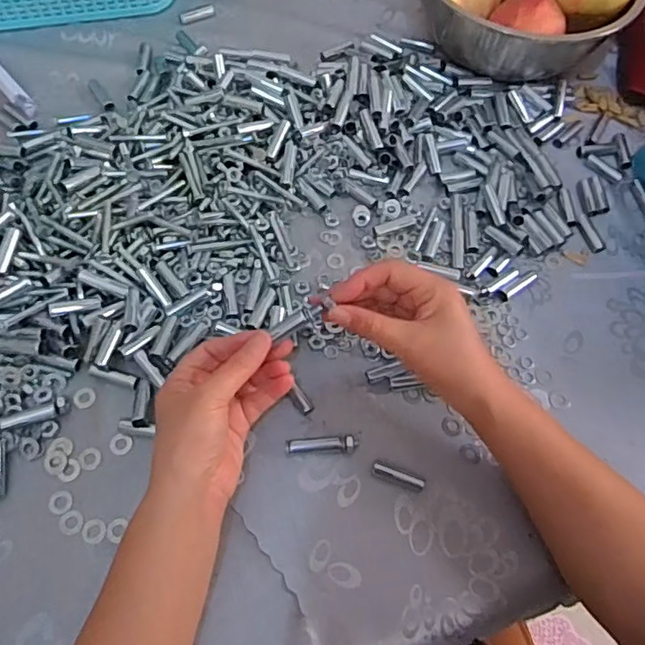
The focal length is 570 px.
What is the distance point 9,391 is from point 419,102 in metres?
0.46

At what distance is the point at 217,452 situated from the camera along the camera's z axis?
1.167ft

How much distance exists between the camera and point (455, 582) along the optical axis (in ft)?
1.31

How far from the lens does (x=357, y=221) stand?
529 millimetres

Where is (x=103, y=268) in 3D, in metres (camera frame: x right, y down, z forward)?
(-0.181, -0.045, 0.470)

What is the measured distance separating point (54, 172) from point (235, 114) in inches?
6.71

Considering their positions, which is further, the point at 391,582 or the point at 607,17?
the point at 607,17

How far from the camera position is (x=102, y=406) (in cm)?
43.7

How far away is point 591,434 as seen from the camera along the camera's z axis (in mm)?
456

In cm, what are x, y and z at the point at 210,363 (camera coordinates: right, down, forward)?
(-7.9, 2.8, 39.8)

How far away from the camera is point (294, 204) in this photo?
53.2 centimetres

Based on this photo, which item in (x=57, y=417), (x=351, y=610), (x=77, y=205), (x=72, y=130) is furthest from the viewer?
(x=72, y=130)

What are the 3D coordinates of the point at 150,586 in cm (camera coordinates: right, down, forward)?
(-10.0, 15.3, 32.9)

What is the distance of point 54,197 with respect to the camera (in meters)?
0.49

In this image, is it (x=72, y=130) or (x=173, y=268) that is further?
(x=72, y=130)

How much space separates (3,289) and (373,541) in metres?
0.34

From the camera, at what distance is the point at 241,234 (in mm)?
510

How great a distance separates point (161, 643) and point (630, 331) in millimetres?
436

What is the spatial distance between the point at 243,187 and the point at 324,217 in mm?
78

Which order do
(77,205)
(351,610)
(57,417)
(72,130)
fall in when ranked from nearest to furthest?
(351,610), (57,417), (77,205), (72,130)

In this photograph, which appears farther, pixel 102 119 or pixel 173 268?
pixel 102 119

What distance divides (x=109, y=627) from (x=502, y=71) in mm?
598

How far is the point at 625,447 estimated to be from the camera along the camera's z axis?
1.475 feet
